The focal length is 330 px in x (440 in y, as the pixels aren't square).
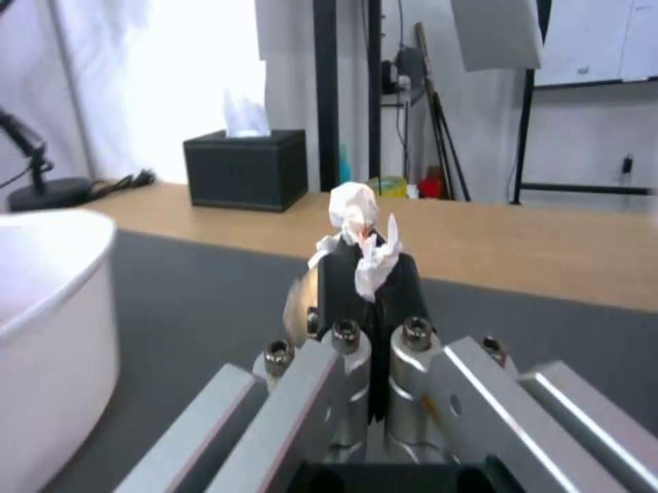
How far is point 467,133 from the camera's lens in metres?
2.512

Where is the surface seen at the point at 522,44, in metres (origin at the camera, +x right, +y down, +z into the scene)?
(0.780, -0.606, 1.327)

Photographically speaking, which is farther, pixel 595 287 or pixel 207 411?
pixel 595 287

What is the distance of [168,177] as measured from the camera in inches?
31.39

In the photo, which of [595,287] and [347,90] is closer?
[595,287]

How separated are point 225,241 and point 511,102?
2462 millimetres

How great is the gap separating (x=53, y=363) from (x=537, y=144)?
2.837m

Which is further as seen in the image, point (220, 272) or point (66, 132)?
point (66, 132)

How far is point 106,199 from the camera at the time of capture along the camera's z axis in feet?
2.339

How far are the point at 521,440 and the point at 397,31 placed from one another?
256.5 centimetres

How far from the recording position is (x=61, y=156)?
0.862 m

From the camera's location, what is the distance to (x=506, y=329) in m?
0.315

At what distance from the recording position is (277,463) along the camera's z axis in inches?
2.28

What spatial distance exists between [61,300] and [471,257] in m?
0.415

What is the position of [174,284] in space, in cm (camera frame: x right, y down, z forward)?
(-18.8, 3.5, 40.6)

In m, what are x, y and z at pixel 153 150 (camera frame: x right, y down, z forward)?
(-0.418, -0.170, 0.794)

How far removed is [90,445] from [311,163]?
659 millimetres

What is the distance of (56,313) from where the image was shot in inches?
7.57

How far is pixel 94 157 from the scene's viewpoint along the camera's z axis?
0.864 meters

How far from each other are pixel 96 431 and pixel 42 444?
0.044 metres

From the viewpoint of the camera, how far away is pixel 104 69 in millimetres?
775

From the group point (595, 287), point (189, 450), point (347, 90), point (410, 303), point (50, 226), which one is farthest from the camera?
point (347, 90)

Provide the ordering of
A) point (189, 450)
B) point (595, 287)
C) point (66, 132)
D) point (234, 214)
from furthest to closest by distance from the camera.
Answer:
1. point (66, 132)
2. point (234, 214)
3. point (595, 287)
4. point (189, 450)
